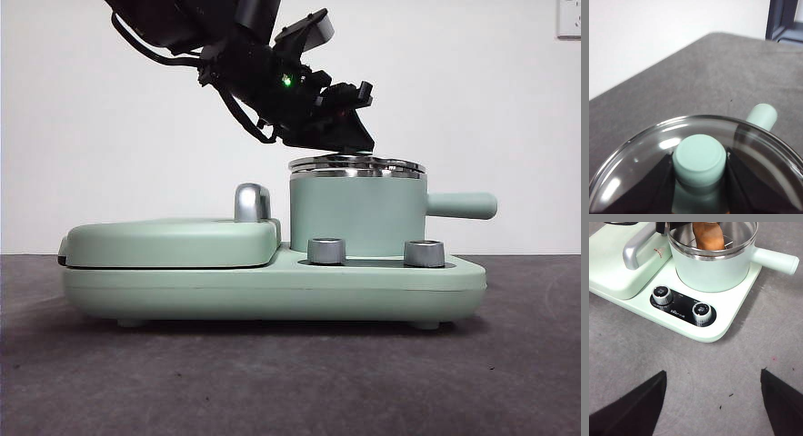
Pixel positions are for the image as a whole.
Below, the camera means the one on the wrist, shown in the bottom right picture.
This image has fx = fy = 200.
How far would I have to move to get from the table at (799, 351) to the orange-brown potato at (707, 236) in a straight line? Approximately 26.9 centimetres.
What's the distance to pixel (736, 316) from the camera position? Estimated at 42.1 centimetres.
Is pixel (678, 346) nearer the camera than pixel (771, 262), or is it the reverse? Pixel (771, 262), it seems.
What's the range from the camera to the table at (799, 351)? It's roughly 36.9 centimetres from the lens.
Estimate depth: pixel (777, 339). The depth is 38.6 centimetres.
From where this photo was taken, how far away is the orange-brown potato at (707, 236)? Its depth is about 34.4 centimetres.
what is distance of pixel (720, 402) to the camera About 33.9 centimetres.
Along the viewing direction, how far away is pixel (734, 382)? I'd say 35.4 centimetres.
